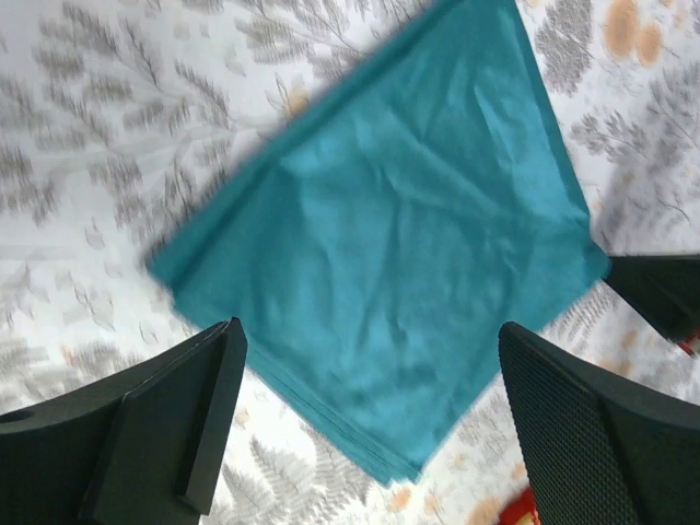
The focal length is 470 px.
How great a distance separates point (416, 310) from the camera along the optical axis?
0.30 m

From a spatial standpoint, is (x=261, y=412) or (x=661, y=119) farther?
(x=661, y=119)

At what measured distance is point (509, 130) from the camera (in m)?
0.29

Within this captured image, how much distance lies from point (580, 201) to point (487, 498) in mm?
268

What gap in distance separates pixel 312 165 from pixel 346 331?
9.8 cm

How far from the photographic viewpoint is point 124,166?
0.644 ft

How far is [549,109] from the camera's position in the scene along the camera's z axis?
304 mm

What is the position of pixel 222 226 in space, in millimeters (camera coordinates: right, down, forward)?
(-58, -16, 219)

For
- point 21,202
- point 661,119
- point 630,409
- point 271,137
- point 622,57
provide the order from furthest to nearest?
point 661,119 > point 622,57 > point 271,137 > point 21,202 > point 630,409

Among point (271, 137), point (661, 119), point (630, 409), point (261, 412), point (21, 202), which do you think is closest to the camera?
point (630, 409)

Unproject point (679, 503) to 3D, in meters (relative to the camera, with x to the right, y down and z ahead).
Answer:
(0.043, 0.031, 0.058)

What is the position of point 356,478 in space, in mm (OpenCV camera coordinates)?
(4, 146, 315)

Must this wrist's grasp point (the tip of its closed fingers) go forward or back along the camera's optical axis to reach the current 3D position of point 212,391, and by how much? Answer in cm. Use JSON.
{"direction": "back", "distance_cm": 2.8}

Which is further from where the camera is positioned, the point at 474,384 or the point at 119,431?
the point at 474,384

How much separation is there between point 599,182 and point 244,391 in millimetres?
304

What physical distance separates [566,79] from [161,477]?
0.33 metres

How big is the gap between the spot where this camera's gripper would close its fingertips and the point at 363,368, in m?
0.15

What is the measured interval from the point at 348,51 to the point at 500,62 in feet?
0.33

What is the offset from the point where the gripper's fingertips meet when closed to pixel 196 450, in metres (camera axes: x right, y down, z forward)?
(-0.042, 0.023, -0.038)

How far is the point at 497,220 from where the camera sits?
0.31 metres

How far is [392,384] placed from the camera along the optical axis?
303mm

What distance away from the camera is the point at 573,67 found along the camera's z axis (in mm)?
309

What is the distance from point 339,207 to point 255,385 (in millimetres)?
106

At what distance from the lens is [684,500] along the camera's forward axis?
0.187ft

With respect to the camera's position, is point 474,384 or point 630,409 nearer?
point 630,409

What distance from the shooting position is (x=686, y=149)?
16.18 inches

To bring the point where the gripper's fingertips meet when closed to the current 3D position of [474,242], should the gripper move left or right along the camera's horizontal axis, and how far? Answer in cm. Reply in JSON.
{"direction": "right", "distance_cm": 7.6}
